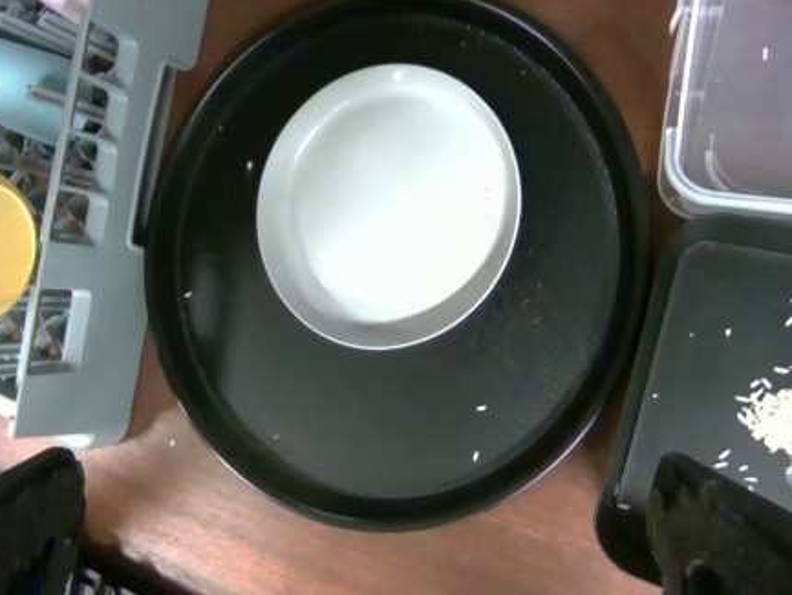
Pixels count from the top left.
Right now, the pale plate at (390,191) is 325 millimeters from the gripper tips.
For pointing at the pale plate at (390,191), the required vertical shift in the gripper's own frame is down.
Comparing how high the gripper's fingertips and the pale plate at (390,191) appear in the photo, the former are lower.
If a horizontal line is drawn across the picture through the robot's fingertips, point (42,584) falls below it.
